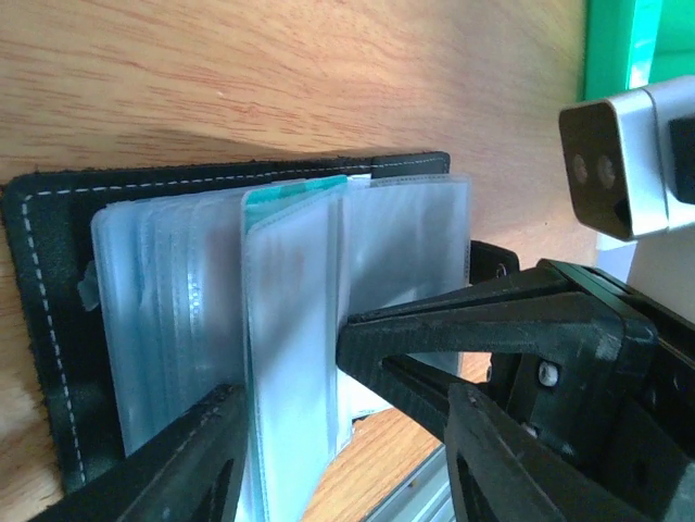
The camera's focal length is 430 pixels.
point <384, 35> depth value = 140 mm
point <53, 246> z-depth = 77 mm
dist point <174, 401> to point <53, 246> = 38 mm
lens-to-point <174, 401> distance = 88 mm
distance from point <384, 35> to point <260, 268> = 96 mm
point <41, 157> depth value = 75 mm
